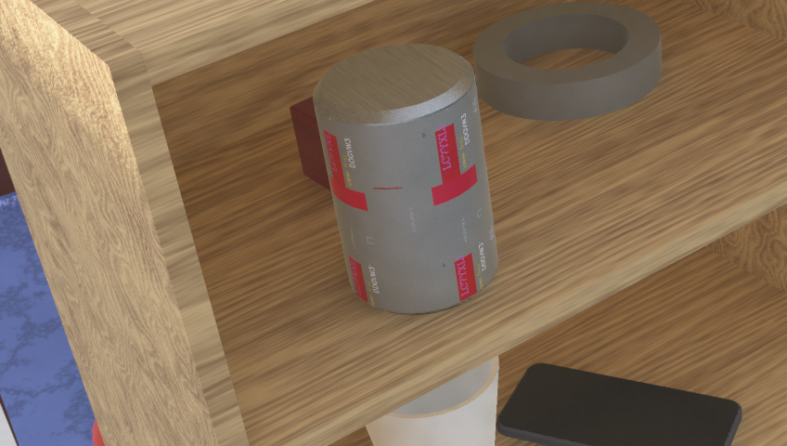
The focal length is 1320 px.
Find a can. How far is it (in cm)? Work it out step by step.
Location: (408, 177)
Edge pixels: (385, 47), (438, 311)
Size in pixels = sqrt((438 - 385)**2 + (311 - 47)**2) = 269 px
Actual size ~ 12.6 cm
Distance from the camera = focal length * actual size / size in pixels = 1320 * 12.6 / 269 = 61.8 cm
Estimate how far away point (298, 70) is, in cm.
80.6
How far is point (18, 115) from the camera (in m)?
0.638
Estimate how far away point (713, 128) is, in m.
0.731
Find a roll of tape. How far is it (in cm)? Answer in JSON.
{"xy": [571, 85], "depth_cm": 75.1}
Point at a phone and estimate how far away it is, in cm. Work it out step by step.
Location: (612, 412)
Edge pixels: (509, 397), (732, 440)
Size in pixels = sqrt((732 - 509)**2 + (440 - 397)**2) = 227 px
Actual size ~ 14.2 cm
Distance from the camera = focal length * actual size / size in pixels = 1320 * 14.2 / 227 = 82.6 cm
